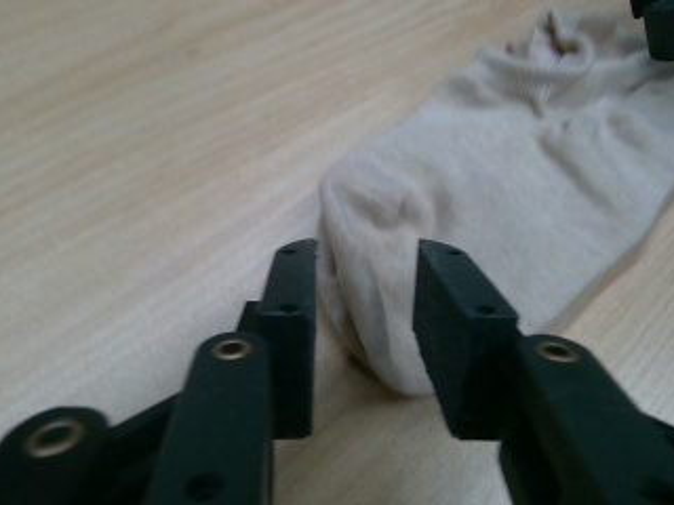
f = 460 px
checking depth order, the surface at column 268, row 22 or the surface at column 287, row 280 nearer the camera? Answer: the surface at column 287, row 280
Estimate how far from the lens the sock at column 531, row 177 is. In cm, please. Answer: 16.3 cm
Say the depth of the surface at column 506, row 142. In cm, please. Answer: 16.9 cm
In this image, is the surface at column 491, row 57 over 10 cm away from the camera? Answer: yes
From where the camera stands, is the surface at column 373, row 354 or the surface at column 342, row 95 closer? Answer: the surface at column 373, row 354
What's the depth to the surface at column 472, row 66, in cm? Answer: 19.1 cm
